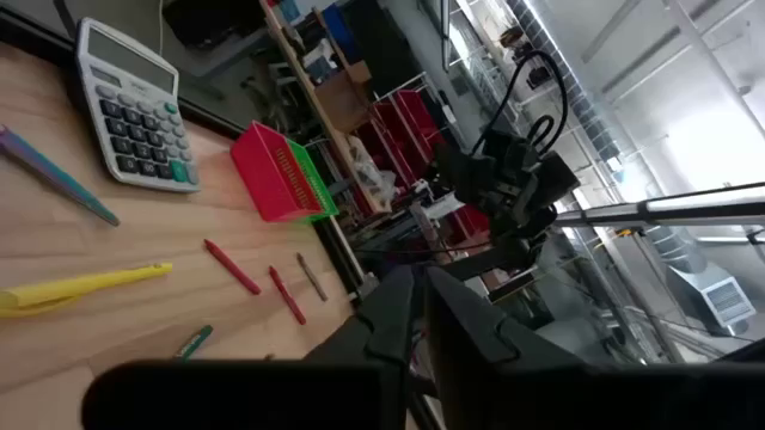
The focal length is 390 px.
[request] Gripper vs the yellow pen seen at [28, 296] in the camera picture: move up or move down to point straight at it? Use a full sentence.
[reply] For the jaws to point directly at the yellow pen seen at [28, 296], the camera frame direction is down.
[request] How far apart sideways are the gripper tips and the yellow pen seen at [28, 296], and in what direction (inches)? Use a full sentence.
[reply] The left/right displacement of the yellow pen seen at [28, 296] relative to the tool tip is 8.0 inches left.
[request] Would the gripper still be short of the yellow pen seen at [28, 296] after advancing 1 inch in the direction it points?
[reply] yes
